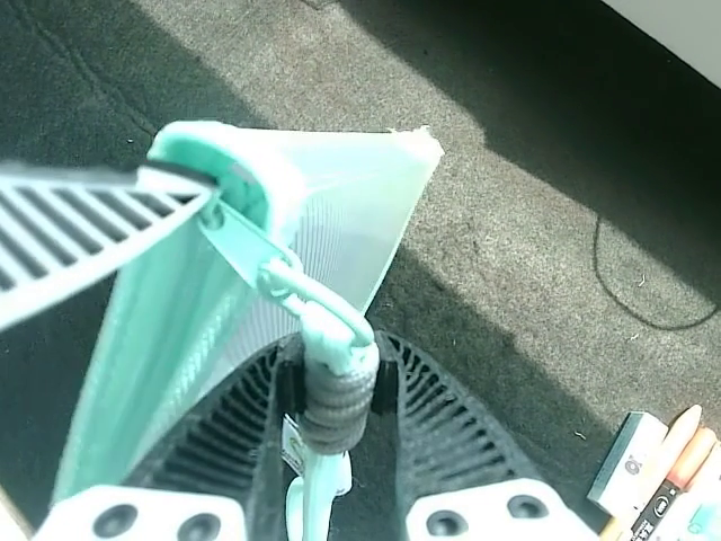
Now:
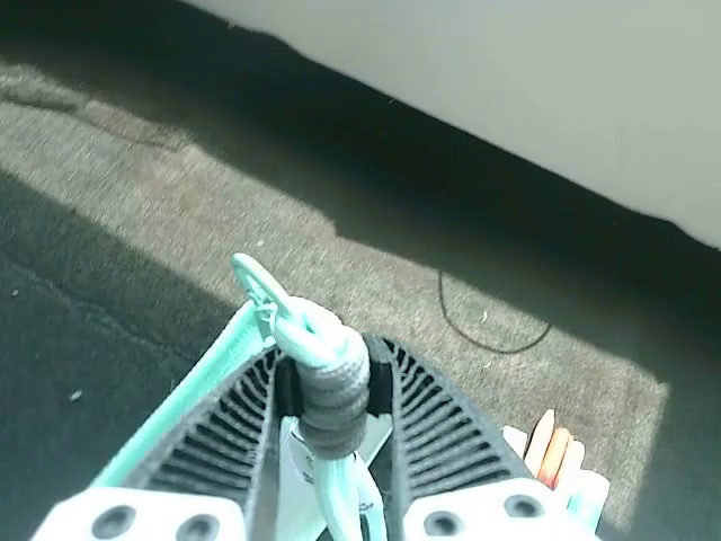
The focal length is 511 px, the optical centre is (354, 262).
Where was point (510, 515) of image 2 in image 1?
on the gripper
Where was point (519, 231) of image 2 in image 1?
[707, 188]
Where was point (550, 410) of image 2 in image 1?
[697, 405]
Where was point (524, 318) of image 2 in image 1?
[688, 293]
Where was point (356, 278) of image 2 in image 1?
[500, 203]
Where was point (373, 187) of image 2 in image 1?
[540, 97]
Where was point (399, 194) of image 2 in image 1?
[570, 112]
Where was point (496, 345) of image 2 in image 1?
[648, 316]
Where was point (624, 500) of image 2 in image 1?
out of view
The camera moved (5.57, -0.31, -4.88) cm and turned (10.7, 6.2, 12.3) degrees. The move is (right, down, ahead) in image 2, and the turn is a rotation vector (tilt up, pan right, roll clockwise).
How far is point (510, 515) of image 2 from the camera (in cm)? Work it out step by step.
In image 1: it moves with the camera, so can't triangulate
Depth ≈ 7.7 cm
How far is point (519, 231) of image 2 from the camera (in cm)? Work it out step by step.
In image 1: (707, 188)
Lens distortion: small
Corrected for the turn = (707, 188) rotated by (-10.7, -6.2, -12.3) degrees = (613, 223)
Shift in x = 613 - 519 = 94 px
Pixels from centre = 613 - 354 = 259 px
Depth = (focal length × move right - pixels from centre × move ahead) / shift = (511 × 5.57 - 259 × (-4.88)) / 94 = (2846.27 - (-1263.92)) / 94 = 4110.19 / 94 = 43.7 cm
